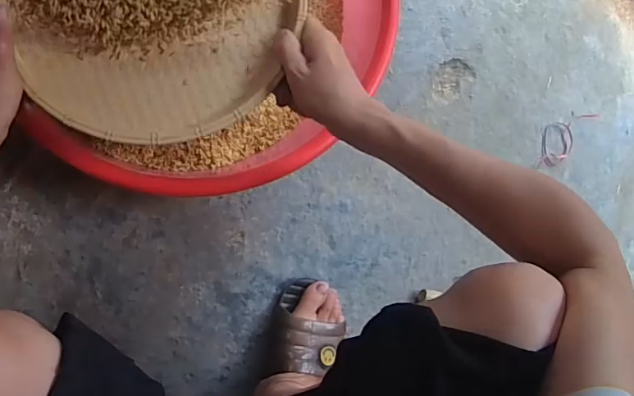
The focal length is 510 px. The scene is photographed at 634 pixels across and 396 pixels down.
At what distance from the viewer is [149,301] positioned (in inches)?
22.76

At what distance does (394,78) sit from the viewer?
682 mm

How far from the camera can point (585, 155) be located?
2.655 feet

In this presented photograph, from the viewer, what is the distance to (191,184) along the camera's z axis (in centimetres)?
46.5

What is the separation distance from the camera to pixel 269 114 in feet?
1.770

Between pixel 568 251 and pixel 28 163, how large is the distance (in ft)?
1.866

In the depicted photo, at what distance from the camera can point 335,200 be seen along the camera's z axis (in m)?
0.654

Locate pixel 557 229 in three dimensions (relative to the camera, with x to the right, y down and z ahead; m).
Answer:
(0.181, 0.031, 0.345)

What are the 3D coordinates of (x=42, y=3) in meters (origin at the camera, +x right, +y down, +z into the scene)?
(-0.192, -0.136, 0.299)

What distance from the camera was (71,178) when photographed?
0.549 metres

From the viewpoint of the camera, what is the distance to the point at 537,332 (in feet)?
0.918

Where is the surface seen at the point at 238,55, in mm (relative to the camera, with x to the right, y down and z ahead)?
(-65, -120, 409)

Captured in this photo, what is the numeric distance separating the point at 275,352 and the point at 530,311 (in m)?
0.379

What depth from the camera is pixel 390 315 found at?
1.091 feet
